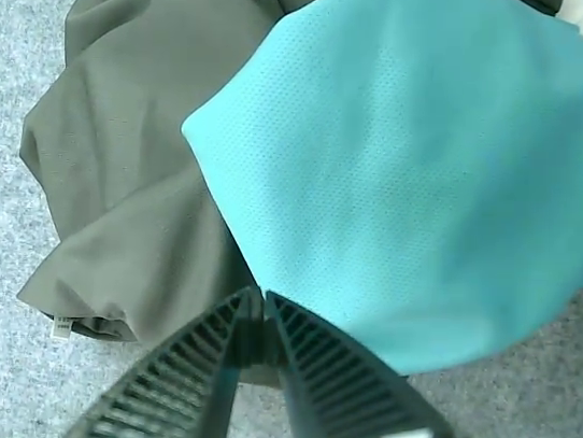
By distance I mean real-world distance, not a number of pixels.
I want to know how far point (x=59, y=292) is from point (x=238, y=265). No need to be exact.
9 cm
I want to know how far point (x=172, y=13) is from point (x=15, y=342). No need to be exact.
23 cm
I want to know how far point (x=473, y=79) is from point (x=497, y=321). No need to be exact.
8 cm
Compare the depth of point (x=473, y=79) and point (x=59, y=292); which is closer to the camera?
point (x=473, y=79)
Depth to point (x=15, y=342), please. No need to be exact.
31 cm
